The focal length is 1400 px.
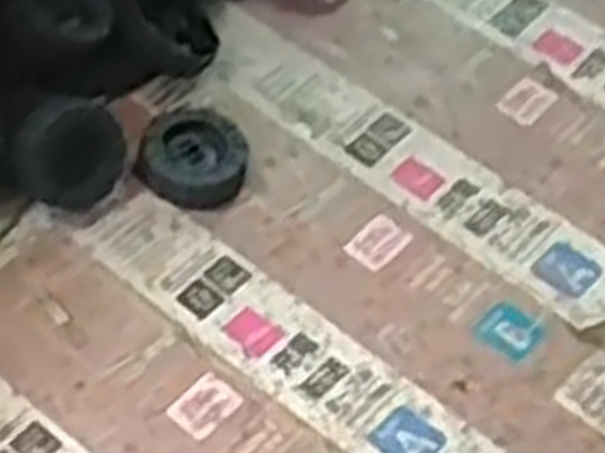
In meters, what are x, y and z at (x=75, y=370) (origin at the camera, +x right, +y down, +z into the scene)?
(-0.074, 0.047, 0.454)

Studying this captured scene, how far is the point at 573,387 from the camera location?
482 mm

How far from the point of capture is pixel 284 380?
46.6cm

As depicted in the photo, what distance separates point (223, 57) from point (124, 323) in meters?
0.13

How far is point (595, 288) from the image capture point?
507 millimetres

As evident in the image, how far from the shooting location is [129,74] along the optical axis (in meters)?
0.52

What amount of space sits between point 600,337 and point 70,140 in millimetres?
192

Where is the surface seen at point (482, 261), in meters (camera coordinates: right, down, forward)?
(0.062, 0.013, 0.508)

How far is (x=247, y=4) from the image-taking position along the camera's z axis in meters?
0.57

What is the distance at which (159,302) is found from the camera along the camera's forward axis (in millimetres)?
476

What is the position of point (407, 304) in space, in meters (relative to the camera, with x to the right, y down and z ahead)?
(0.036, 0.027, 0.494)

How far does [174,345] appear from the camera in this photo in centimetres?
46.7

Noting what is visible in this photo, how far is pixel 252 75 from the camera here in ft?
1.80

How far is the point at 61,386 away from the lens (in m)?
0.45
